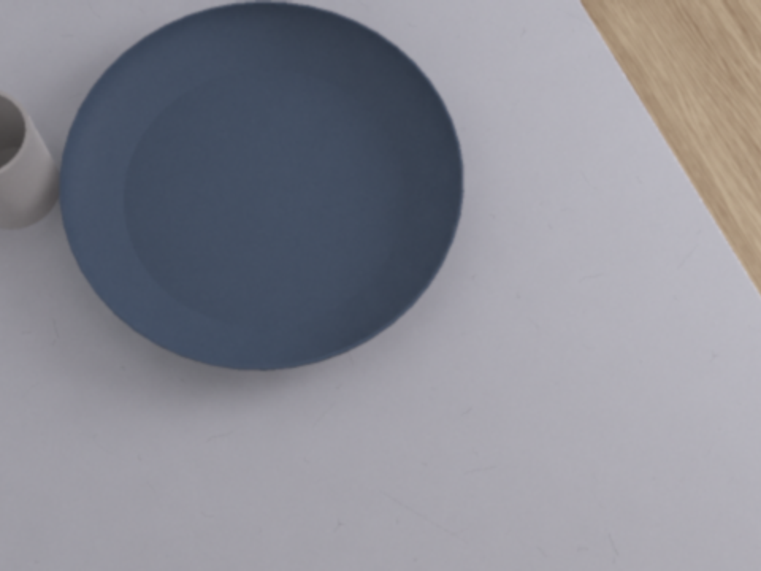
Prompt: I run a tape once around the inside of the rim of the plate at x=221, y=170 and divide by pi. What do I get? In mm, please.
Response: roughly 274 millimetres

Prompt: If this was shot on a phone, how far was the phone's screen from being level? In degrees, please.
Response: roughly 20 deg

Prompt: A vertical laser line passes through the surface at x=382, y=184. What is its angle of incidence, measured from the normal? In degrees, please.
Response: roughly 0 deg

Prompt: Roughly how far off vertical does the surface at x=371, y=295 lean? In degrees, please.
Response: roughly 69 deg

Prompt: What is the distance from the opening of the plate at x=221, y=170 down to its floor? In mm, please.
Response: roughly 32 millimetres

